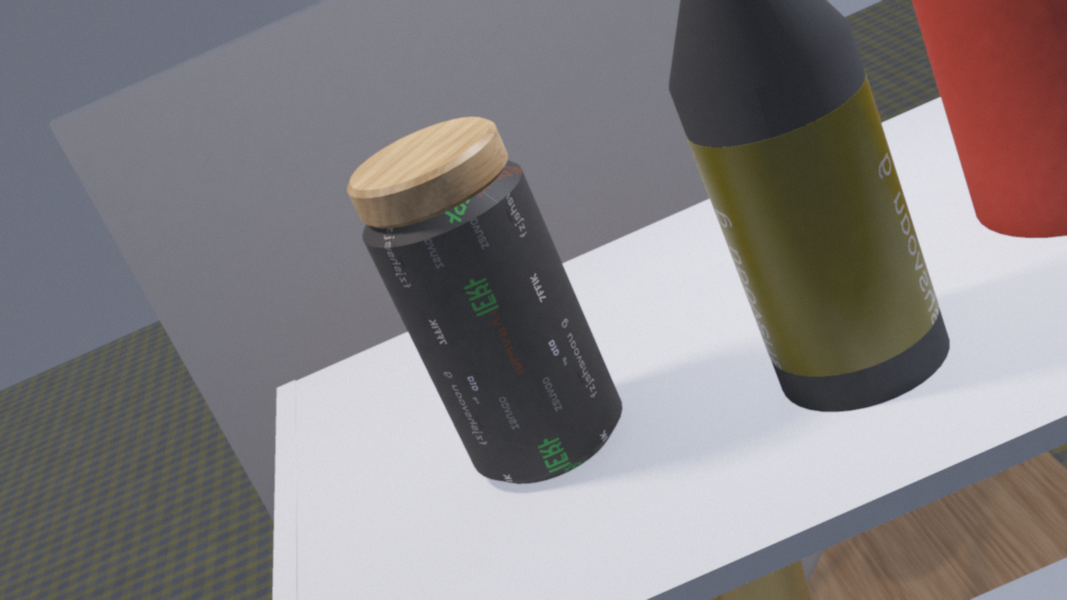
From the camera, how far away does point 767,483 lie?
1.575ft

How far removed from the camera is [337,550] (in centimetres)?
55.0

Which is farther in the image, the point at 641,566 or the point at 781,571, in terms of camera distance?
the point at 781,571

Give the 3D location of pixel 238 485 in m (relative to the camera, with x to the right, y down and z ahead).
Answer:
(-0.769, 0.483, 3.816)

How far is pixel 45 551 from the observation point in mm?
3919

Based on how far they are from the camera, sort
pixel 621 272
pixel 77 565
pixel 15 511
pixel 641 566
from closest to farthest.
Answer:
pixel 641 566 → pixel 621 272 → pixel 77 565 → pixel 15 511

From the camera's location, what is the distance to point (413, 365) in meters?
0.670

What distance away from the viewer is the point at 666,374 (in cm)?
57.0

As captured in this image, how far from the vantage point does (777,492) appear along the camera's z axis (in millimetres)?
473

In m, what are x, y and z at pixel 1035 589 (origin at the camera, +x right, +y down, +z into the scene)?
(0.275, 0.159, 0.803)

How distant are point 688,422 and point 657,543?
7.0 centimetres

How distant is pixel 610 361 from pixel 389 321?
122.8 cm

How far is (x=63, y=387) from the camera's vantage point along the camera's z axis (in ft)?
16.440

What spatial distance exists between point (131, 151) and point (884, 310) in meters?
1.344

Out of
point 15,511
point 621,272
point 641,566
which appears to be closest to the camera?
point 641,566

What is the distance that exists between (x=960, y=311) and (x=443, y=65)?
1237 mm

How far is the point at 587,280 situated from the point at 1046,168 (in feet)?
0.721

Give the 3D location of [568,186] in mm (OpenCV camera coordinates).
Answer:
(43, -138, 1781)

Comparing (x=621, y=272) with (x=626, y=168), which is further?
(x=626, y=168)

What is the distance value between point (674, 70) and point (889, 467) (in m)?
0.144

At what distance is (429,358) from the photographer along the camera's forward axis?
0.520 metres

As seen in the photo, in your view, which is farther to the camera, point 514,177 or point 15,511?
point 15,511

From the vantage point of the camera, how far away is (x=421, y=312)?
506mm
